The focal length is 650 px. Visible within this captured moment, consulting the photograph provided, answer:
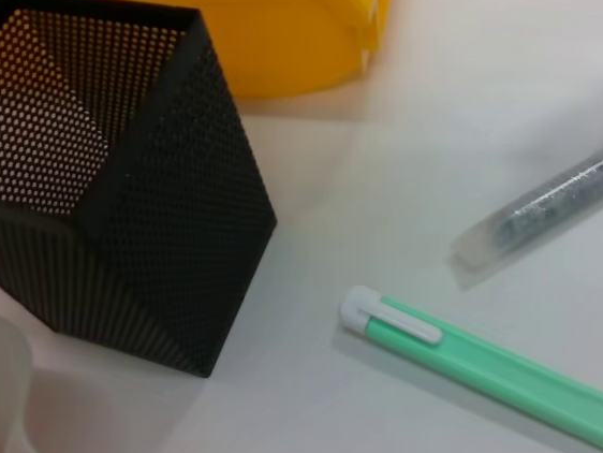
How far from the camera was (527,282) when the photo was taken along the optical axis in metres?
0.240

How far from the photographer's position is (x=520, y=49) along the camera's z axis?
0.300 meters

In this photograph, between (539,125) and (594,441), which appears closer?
(594,441)

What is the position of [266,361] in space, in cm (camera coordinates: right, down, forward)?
(-1.3, 4.9, 24.1)

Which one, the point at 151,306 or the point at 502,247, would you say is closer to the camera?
the point at 151,306

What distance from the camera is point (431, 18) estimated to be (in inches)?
12.63

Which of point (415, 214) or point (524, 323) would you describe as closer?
point (524, 323)

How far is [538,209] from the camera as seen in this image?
0.797ft

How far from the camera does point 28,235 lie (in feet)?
0.551

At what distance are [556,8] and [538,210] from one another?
0.123 metres

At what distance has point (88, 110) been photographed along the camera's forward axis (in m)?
0.246

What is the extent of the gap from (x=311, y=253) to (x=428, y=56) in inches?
4.59

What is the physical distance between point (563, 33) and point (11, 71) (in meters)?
0.234

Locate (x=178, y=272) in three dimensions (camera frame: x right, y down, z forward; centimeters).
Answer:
(-3.8, 1.4, 20.2)

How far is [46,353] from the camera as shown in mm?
258

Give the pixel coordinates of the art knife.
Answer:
(506, 371)

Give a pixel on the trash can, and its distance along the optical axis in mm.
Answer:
(293, 14), 256 mm

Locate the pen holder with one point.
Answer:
(111,185)

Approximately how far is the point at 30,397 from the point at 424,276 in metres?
0.155

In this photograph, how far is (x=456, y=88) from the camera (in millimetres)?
294
